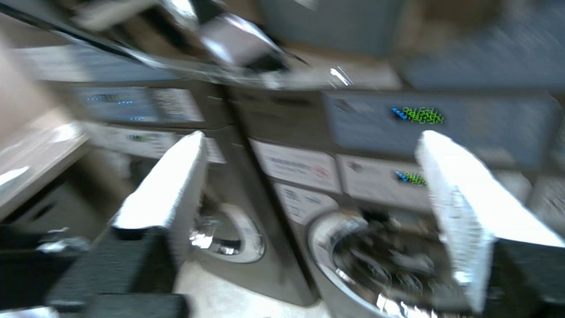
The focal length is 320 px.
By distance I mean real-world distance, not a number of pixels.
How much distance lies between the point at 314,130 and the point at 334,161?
0.07 meters

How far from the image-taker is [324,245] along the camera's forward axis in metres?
0.84

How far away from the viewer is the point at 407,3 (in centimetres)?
34.0

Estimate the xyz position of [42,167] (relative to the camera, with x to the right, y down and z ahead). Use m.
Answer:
(-0.834, 0.028, 1.113)

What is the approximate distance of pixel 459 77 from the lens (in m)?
0.37

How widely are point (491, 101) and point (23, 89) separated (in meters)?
1.69

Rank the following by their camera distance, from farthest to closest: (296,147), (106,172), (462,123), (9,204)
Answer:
(106,172) → (9,204) → (296,147) → (462,123)

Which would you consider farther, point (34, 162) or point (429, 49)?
point (34, 162)

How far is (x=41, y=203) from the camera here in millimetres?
1158

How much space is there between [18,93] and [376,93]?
1.56 m

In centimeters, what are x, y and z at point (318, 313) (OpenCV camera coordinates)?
(14.8, 64.7, 134.5)

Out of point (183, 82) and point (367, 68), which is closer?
point (367, 68)

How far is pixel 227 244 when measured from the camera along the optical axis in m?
1.17

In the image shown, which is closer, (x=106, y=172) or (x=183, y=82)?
(x=183, y=82)

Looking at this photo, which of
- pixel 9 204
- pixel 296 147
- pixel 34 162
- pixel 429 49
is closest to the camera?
pixel 429 49

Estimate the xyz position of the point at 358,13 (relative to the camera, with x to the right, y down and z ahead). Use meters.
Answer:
(0.089, -0.171, 0.371)

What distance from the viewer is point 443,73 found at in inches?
14.76

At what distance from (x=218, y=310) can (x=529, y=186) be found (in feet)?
4.66

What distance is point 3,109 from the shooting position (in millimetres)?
1340

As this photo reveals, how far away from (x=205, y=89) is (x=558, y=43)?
1.812 ft

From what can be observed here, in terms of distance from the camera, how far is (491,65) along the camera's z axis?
0.34m

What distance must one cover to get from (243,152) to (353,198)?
28.6cm

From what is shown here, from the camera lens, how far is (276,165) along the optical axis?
2.252 feet
